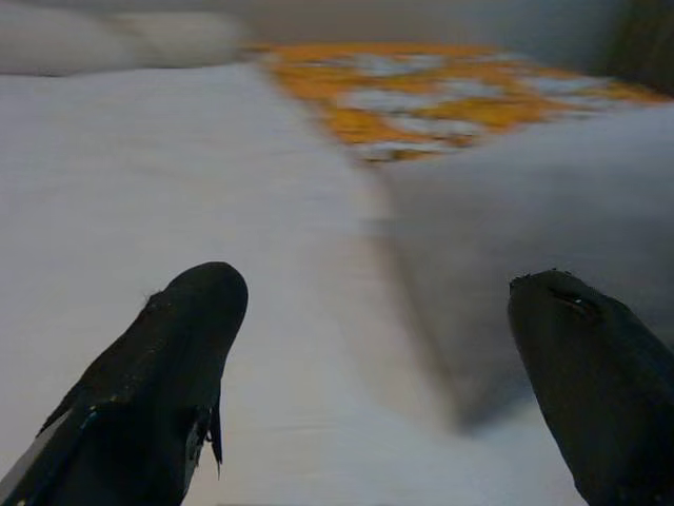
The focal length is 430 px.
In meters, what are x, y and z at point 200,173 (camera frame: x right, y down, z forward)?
(-0.186, -0.109, 0.578)

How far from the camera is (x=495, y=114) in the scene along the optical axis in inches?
31.81

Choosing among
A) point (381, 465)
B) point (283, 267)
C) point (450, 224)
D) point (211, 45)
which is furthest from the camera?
point (211, 45)

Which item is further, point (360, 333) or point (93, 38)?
point (93, 38)

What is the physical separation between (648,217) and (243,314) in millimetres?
280

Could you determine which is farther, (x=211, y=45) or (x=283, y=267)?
(x=211, y=45)

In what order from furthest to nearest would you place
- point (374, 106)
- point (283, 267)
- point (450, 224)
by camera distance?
point (374, 106) > point (283, 267) > point (450, 224)

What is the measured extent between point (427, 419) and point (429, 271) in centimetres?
10.9

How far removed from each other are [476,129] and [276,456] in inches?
25.44

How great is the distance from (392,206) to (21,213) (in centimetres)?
41.0

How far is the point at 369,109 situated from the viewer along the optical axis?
79.8cm

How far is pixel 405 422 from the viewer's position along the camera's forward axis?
0.983 ft

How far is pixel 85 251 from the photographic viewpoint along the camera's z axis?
43.2 centimetres

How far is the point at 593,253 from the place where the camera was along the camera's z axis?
27.3cm

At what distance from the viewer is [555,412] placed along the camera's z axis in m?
0.083

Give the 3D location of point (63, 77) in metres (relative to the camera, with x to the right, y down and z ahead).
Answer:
(-0.558, -0.359, 0.868)

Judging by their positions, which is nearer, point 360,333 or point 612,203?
point 612,203

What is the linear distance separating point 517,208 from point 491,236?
0.091ft

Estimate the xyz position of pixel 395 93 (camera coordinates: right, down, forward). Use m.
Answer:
(0.112, -0.327, 0.870)

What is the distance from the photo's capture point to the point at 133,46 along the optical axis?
92.8cm

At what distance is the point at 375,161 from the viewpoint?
0.620 metres

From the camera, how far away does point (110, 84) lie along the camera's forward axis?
847 millimetres

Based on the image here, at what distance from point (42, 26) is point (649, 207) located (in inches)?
43.01
